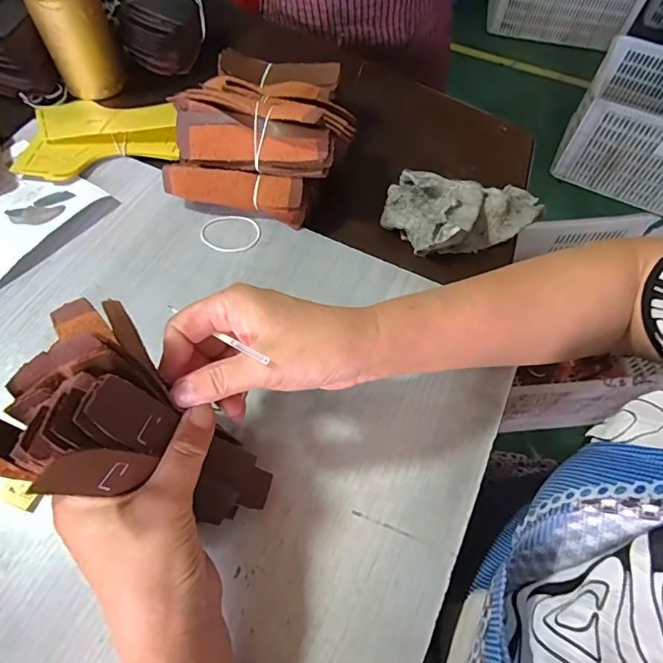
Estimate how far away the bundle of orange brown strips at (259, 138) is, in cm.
44.8
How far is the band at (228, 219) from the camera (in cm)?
43.1
